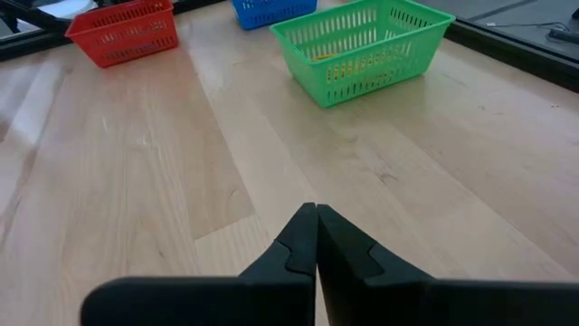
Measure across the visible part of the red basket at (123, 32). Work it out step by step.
True size ≈ 13.6 cm
Edge pixels: (77, 44), (173, 20)
Size in the image = sqrt((173 - 77)^2 + (44 - 20)^2) = 99 px
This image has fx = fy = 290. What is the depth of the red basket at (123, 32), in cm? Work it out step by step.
Depth = focal length * true size / size in the image = 290 * 13.6 / 99 = 39.8 cm
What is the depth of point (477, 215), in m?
0.189
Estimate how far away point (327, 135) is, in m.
0.264
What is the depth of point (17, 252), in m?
0.218
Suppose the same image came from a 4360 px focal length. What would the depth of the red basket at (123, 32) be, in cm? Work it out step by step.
Depth = focal length * true size / size in the image = 4360 * 13.6 / 99 = 598.9 cm
